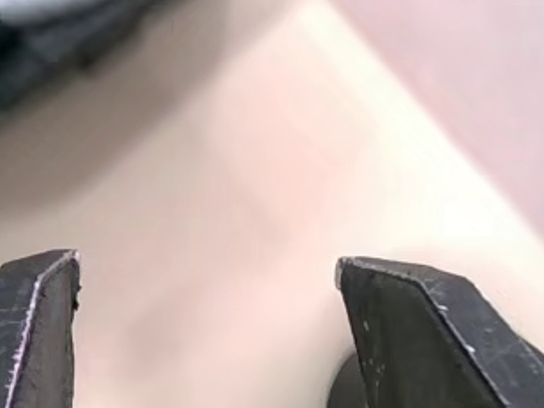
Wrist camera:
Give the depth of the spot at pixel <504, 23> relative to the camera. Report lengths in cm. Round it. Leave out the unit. 22
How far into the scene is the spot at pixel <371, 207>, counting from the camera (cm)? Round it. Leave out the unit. 17
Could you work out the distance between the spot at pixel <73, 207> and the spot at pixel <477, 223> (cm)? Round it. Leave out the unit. 10
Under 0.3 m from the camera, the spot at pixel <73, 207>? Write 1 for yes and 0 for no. 1
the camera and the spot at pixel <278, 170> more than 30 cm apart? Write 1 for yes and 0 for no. 0
